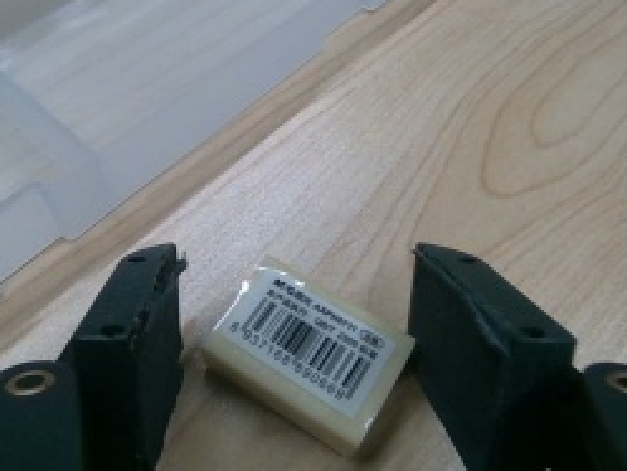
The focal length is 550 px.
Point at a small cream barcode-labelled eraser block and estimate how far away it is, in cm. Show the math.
Location: (298, 346)
Edge pixels: (229, 311), (384, 400)
Size in pixels = sqrt((384 - 229)**2 + (400 - 311)**2) = 179 px
Actual size ~ 3.1 cm
Distance from the camera = focal length * actual size / size in pixels = 550 * 3.1 / 179 = 9.5 cm
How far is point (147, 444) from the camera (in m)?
0.073
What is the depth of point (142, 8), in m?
0.161
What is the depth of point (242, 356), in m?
0.101
